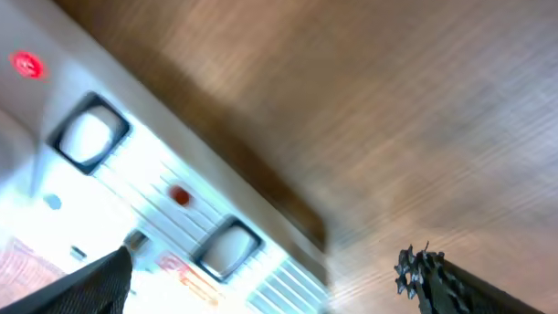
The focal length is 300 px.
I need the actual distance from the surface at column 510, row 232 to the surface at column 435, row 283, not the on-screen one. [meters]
Approx. 0.045 m.
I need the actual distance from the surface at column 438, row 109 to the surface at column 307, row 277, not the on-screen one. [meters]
Approx. 0.070 m.
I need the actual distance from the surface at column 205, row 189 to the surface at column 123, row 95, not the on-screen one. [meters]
Approx. 0.037 m.
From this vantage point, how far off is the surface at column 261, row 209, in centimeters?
Approx. 10.4 cm.
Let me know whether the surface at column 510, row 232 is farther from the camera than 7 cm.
Yes.
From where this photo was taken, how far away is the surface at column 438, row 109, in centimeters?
Approx. 9.2 cm.
